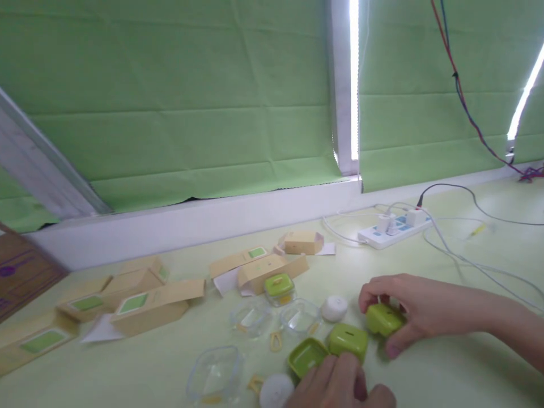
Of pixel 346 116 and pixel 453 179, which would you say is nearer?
pixel 346 116

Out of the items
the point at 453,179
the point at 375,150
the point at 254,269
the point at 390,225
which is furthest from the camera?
the point at 453,179

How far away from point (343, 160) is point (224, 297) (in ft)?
1.940

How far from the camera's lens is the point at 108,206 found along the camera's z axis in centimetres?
63.6

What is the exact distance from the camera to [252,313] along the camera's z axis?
12.00 inches

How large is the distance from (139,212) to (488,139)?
1209 millimetres

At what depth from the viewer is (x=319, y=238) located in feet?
1.387

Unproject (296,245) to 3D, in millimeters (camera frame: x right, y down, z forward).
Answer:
(58, 127, 417)

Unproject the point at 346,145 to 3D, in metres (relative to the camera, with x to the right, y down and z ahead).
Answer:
(0.251, -0.259, 0.584)

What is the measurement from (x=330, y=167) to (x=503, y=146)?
76.6 centimetres

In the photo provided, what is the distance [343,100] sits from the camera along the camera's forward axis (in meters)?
0.516

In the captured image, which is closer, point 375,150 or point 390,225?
point 390,225

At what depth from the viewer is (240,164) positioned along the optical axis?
0.607 meters

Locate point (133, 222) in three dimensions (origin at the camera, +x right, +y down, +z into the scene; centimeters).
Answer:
(-33.0, 6.2, 52.8)

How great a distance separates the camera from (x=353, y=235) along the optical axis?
0.443m

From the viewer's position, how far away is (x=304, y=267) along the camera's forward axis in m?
0.366

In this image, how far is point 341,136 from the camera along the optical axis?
1.870 feet

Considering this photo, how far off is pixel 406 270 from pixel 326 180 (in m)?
0.456

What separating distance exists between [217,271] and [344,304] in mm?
248

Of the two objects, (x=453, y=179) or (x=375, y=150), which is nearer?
(x=375, y=150)

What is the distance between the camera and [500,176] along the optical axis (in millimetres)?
629

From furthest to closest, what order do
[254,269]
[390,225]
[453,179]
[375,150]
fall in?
[453,179]
[375,150]
[390,225]
[254,269]

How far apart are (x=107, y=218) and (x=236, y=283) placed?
0.428 m
